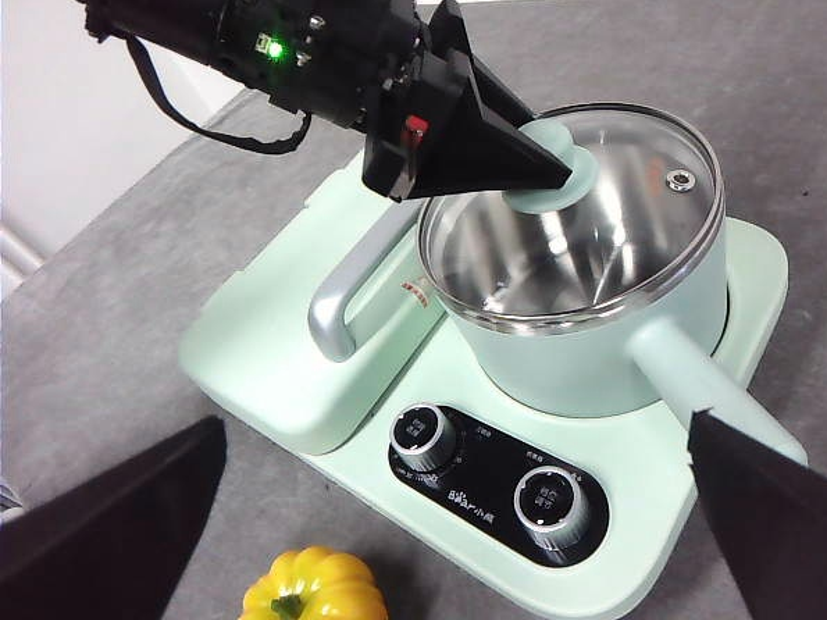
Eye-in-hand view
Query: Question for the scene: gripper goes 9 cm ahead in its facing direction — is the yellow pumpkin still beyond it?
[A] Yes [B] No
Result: [A] Yes
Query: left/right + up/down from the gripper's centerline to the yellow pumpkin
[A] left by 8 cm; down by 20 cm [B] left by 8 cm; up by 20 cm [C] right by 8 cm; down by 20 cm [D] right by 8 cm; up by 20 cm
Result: [A] left by 8 cm; down by 20 cm
